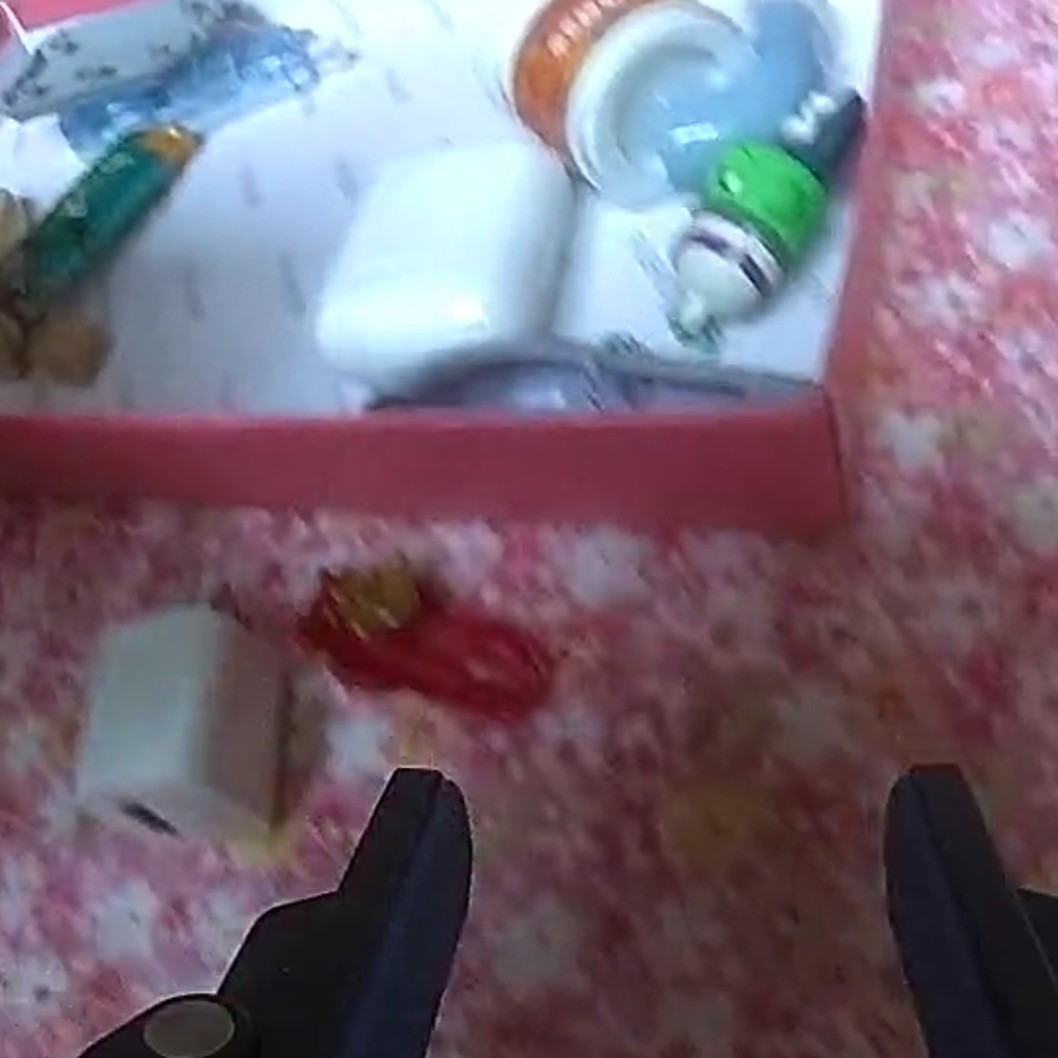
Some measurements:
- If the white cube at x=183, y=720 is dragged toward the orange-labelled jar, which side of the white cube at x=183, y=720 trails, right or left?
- Left
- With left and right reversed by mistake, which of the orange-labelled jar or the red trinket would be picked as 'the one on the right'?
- The red trinket
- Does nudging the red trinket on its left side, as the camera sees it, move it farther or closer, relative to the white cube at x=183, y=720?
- Farther
